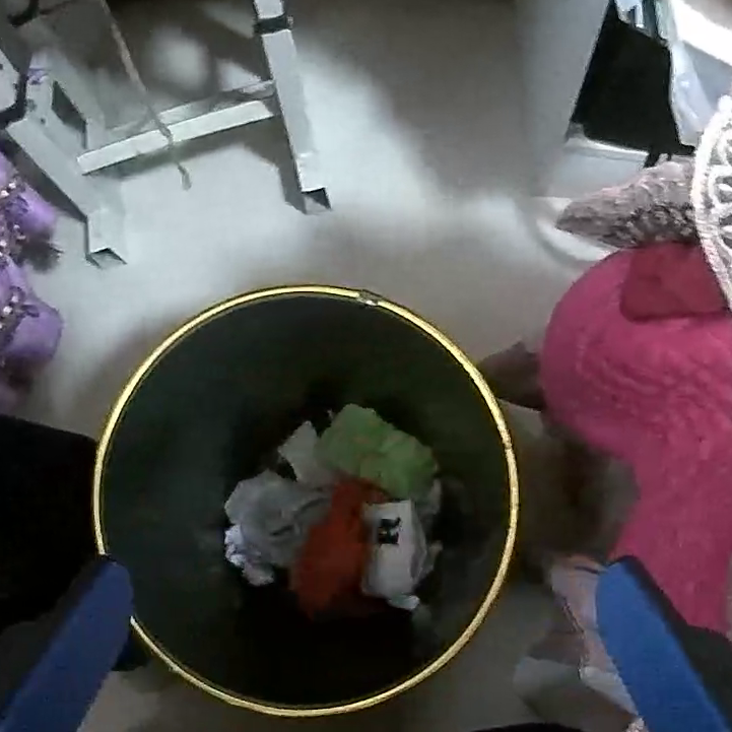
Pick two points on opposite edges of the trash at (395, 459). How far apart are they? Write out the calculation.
Actual span ≈ 9.6 cm
Edges: (328, 428), (433, 477)
Span in pixels = √((433 − 328)² + (477 − 428)²) = 116 px
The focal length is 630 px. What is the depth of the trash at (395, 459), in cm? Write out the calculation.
Distance = focal length × actual span ÷ span in pixels = 630 × 9.6 ÷ 116 = 52.1 cm
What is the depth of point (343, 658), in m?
0.405
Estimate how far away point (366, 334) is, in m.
0.402
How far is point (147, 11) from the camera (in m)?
0.742
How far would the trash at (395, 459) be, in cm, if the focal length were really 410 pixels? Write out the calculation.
Distance = focal length × actual span ÷ span in pixels = 410 × 9.6 ÷ 116 = 33.9 cm
